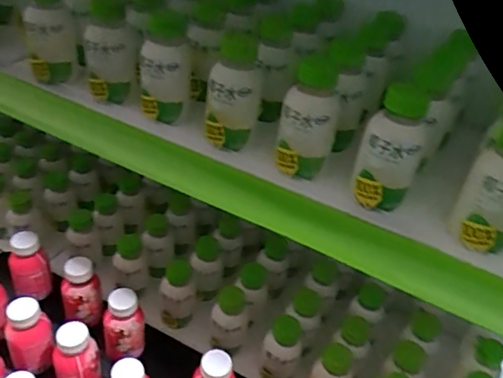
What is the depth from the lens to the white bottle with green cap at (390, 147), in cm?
47.3
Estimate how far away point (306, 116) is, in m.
0.478
